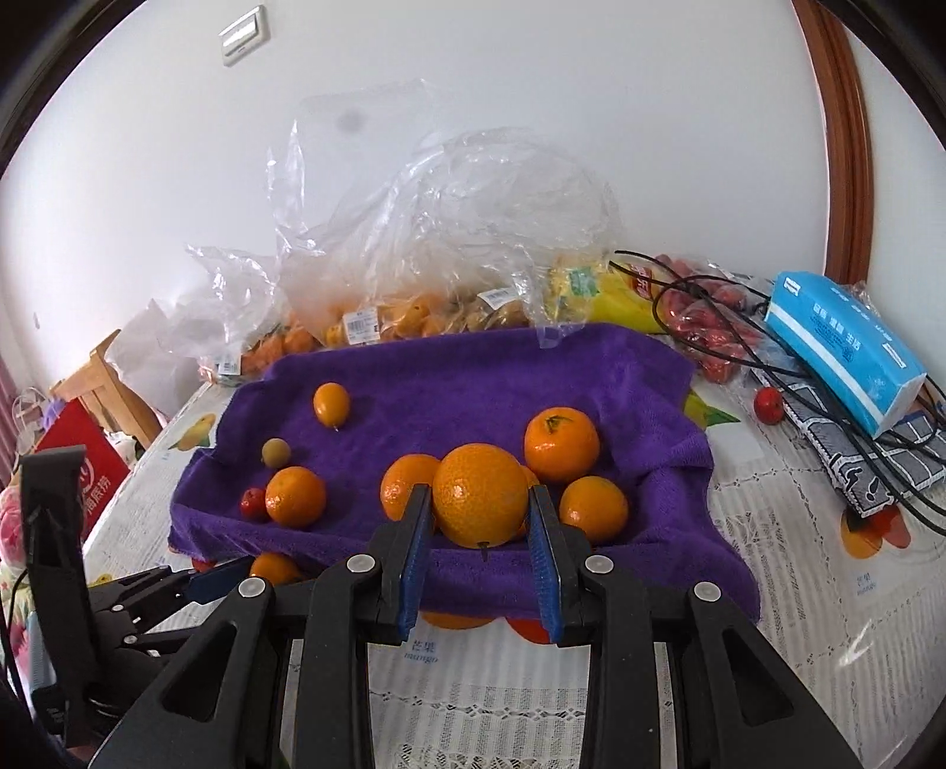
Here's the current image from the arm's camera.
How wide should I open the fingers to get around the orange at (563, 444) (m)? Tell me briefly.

In reality, the orange at (563, 444) is 0.042 m wide.

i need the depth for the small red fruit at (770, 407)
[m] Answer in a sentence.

By my estimate, the small red fruit at (770, 407) is 0.204 m from the camera.

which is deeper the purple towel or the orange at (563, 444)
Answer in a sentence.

Of the purple towel and the orange at (563, 444), the one sitting further away is the purple towel.

